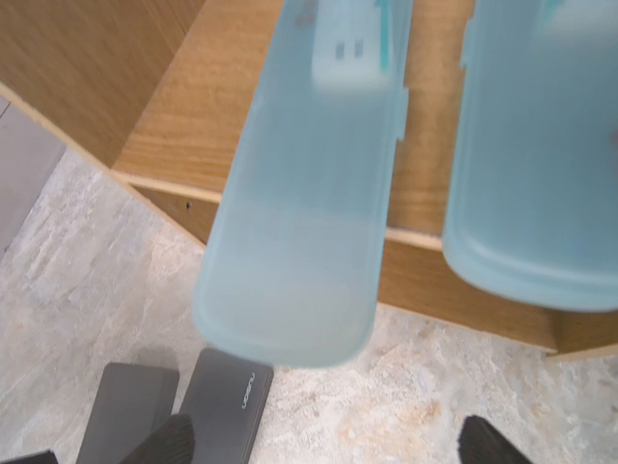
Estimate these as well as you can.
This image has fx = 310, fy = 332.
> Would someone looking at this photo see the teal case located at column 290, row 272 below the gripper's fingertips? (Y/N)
N
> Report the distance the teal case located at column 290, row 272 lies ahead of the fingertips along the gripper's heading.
0.046 m
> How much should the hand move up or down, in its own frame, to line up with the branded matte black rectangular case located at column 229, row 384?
down: 0.144 m
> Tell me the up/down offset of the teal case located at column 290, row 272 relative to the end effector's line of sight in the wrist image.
up: 0.024 m
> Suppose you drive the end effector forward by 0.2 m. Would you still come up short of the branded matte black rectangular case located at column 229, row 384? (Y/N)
N
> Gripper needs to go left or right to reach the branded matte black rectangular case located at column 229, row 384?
left
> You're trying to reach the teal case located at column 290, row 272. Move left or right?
left
